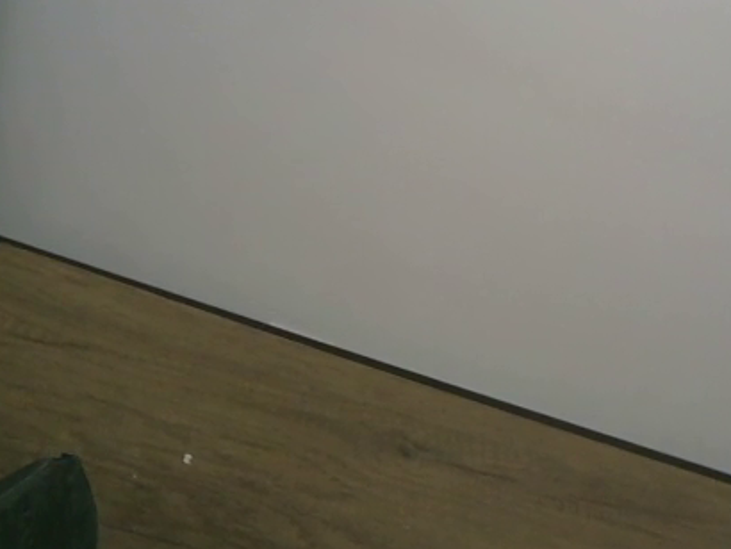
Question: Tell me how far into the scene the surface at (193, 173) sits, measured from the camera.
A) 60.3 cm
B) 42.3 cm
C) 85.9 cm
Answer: A) 60.3 cm

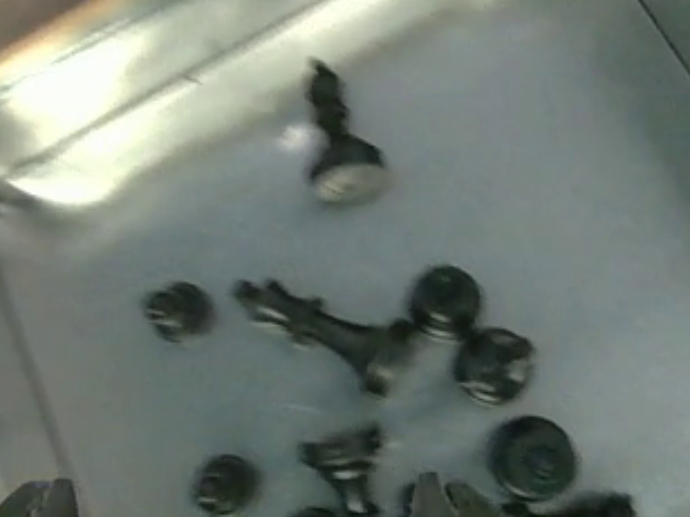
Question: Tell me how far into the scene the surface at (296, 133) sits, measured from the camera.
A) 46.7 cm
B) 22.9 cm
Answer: B) 22.9 cm

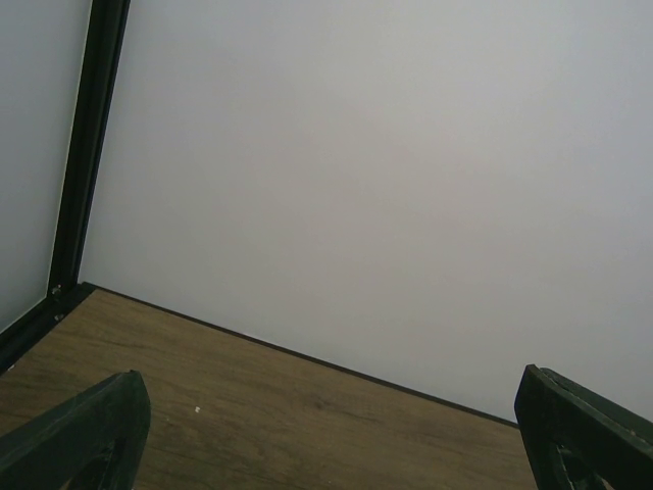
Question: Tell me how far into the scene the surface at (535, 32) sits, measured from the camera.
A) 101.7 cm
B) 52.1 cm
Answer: B) 52.1 cm

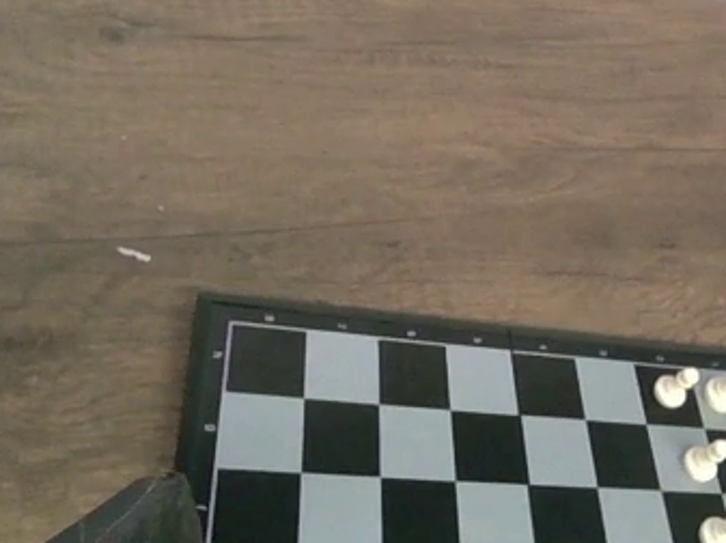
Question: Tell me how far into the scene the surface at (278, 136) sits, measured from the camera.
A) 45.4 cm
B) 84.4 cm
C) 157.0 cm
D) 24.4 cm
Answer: A) 45.4 cm

